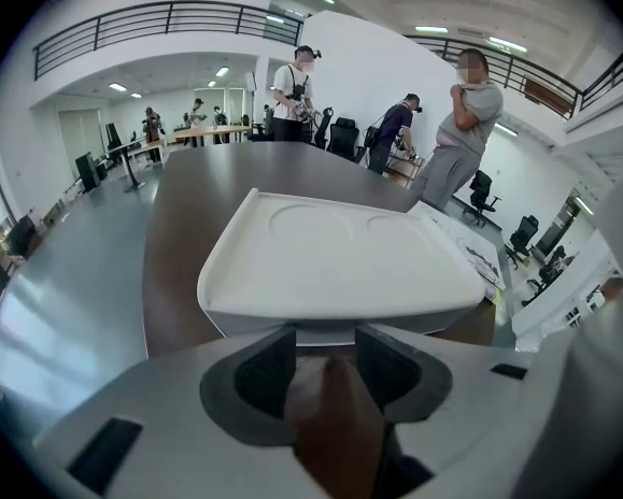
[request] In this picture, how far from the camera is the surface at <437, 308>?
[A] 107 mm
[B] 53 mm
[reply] [A] 107 mm
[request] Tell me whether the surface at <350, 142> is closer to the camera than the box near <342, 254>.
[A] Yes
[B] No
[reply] [B] No
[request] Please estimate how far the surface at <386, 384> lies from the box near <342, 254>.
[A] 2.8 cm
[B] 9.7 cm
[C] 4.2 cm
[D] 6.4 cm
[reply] [B] 9.7 cm
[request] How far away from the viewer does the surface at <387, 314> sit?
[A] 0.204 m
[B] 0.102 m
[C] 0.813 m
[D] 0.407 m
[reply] [B] 0.102 m
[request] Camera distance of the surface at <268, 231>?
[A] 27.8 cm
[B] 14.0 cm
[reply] [B] 14.0 cm
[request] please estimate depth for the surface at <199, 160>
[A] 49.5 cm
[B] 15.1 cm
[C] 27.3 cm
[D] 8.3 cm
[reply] [A] 49.5 cm
